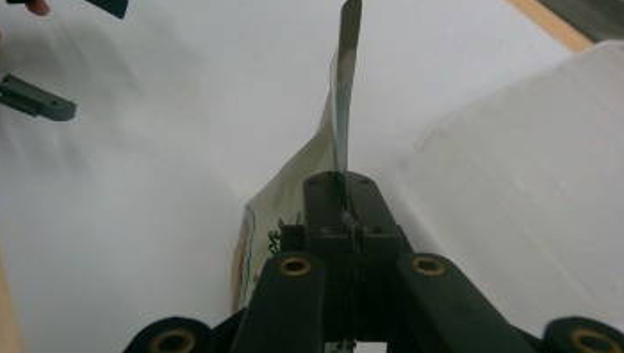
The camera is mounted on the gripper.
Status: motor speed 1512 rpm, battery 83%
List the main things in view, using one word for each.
Gripper, packet, container, table
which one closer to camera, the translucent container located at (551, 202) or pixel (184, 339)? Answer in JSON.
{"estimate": "pixel (184, 339)"}
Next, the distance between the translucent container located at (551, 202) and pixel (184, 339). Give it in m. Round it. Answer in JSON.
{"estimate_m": 0.31}
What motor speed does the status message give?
The motor speed is 1512 rpm.
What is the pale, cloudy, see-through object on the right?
A translucent plastic container
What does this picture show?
A dark gripper is holding a pale printed packet above a white surface, with a translucent container to the right.
